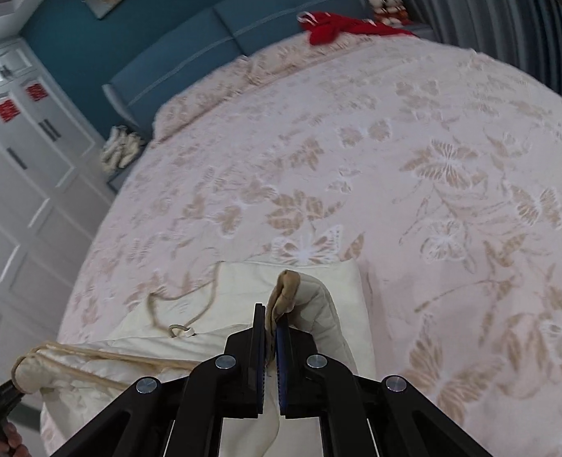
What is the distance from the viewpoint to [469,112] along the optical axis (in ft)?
1.316

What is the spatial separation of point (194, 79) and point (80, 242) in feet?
4.335

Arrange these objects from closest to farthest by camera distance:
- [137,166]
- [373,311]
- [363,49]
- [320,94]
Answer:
[373,311]
[320,94]
[363,49]
[137,166]

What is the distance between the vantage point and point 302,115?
0.678 meters

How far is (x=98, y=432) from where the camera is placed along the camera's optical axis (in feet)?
0.117

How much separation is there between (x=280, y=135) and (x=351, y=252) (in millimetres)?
433

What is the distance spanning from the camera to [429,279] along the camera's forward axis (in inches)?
9.80

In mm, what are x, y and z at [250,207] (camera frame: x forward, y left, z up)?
(489, 58, 41)

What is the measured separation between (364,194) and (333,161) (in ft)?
0.389

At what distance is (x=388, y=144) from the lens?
1.432 feet

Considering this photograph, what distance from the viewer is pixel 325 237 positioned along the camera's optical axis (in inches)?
14.15

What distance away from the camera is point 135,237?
666mm

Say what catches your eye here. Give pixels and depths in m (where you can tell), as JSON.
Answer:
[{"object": "wardrobe", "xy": [3, 187]}, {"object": "red cloth", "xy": [335, 27]}, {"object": "headboard", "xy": [195, 51], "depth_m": 1.331}]

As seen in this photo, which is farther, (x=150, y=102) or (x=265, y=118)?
(x=150, y=102)

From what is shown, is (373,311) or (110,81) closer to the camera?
(373,311)

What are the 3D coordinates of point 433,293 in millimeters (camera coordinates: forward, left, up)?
(237, -168, -67)

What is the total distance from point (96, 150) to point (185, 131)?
1.200 metres

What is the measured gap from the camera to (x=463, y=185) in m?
0.304
